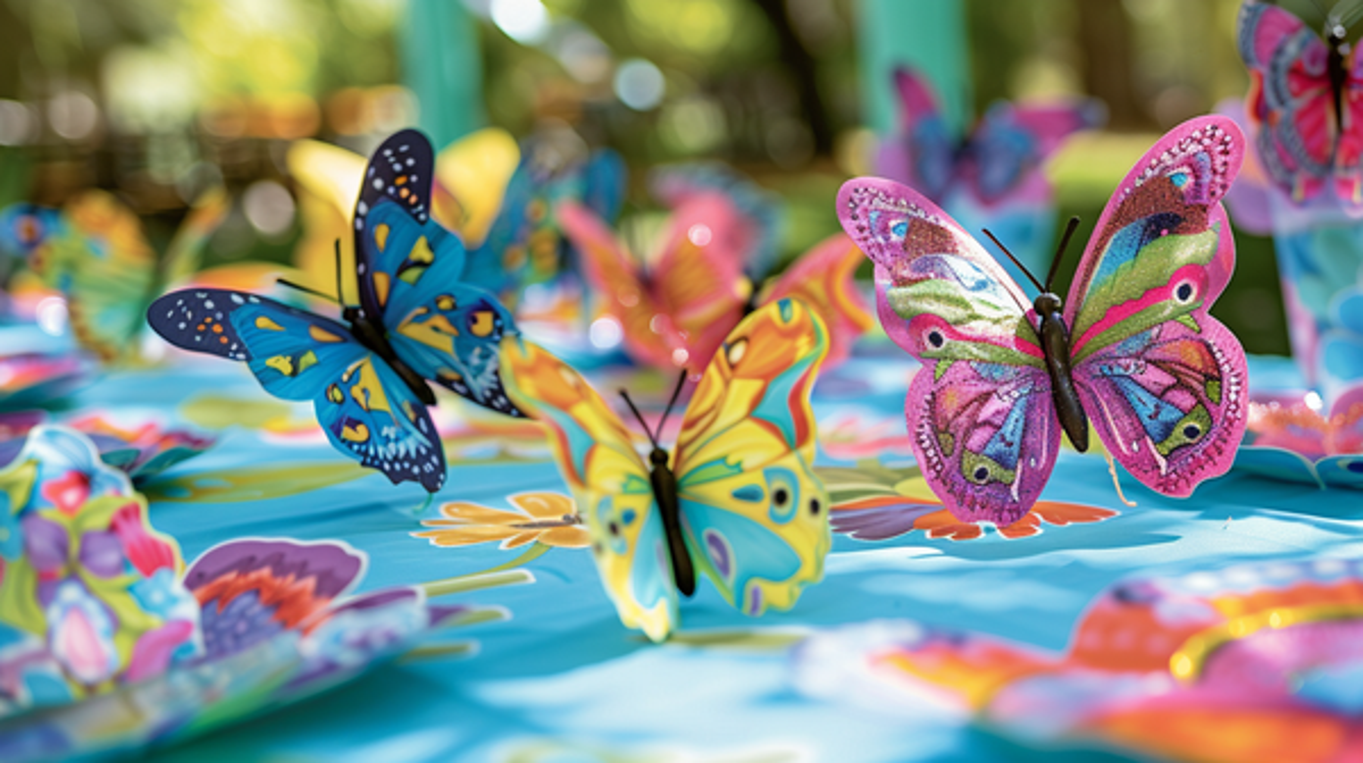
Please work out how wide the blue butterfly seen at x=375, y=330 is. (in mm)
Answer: 88 millimeters
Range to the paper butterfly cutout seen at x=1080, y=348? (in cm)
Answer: 42.9 centimeters
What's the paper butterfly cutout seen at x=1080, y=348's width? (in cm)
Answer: 8.3 centimeters
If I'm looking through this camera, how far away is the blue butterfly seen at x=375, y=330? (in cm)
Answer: 48.5 centimeters
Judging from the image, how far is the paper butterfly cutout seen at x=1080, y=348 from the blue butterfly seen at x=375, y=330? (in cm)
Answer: 18.3 centimeters
